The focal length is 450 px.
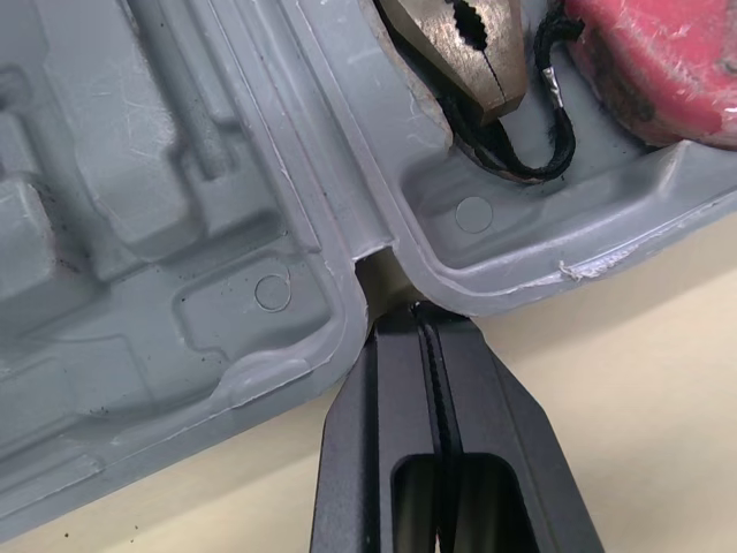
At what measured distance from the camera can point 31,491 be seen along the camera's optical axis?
8.4 centimetres

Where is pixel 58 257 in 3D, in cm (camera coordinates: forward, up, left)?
(9.1, 0.4, 6.1)

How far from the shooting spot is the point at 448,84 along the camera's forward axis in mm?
88

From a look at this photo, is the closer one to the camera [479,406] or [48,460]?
[479,406]

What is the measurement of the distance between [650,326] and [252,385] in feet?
0.280

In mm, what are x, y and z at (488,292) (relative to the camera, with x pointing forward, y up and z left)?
(79, -2, -21)

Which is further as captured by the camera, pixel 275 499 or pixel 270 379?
pixel 275 499

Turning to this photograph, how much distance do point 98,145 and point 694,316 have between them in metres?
0.131

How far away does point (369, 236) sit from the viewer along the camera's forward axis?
83mm

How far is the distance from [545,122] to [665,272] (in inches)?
1.68

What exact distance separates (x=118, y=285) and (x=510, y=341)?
0.283ft

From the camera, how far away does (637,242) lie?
0.253 ft

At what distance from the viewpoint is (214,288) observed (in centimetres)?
9.6

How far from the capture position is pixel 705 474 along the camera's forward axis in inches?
3.81

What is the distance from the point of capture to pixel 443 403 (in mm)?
68

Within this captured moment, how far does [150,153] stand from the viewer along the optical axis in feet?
0.294

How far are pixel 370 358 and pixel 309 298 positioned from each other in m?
0.023

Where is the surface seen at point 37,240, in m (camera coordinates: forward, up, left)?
(0.090, 0.008, 0.065)

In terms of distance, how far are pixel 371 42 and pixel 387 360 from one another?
6.0 cm

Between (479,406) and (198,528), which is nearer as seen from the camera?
(479,406)

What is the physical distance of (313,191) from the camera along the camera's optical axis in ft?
0.278
